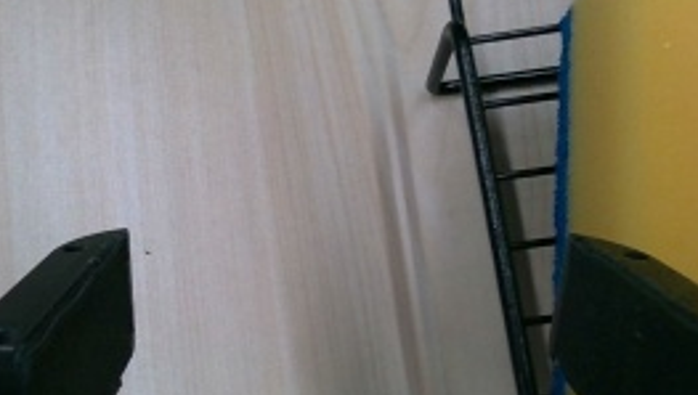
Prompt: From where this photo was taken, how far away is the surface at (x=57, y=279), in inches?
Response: About 2.6 in

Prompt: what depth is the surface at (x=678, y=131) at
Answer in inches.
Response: About 4.6 in

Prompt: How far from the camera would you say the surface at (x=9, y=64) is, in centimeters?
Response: About 17.9 cm

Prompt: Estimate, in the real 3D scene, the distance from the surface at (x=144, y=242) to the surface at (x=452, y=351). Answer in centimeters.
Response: About 9.7 cm

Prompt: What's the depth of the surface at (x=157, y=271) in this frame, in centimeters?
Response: About 16.9 cm

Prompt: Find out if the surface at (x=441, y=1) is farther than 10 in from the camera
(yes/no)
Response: No

